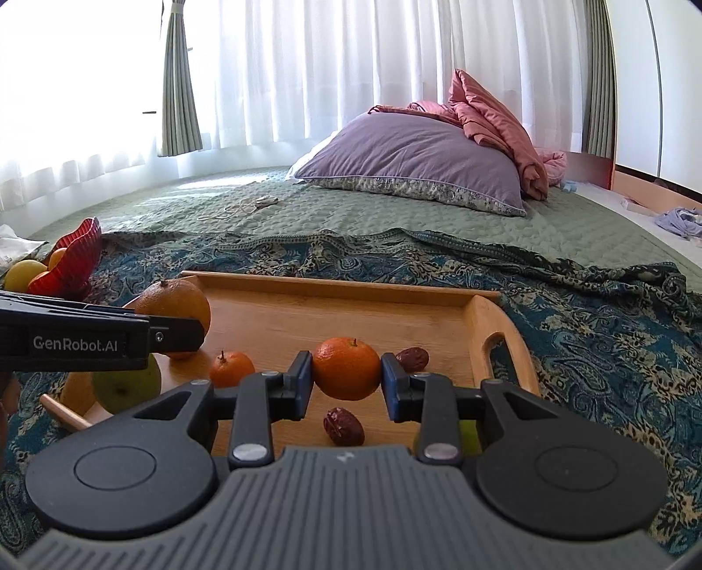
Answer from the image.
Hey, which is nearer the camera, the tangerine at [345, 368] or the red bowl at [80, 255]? The tangerine
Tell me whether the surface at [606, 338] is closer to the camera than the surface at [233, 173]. Yes
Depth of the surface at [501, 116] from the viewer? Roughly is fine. Approx. 85 cm
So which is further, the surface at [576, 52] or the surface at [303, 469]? The surface at [576, 52]
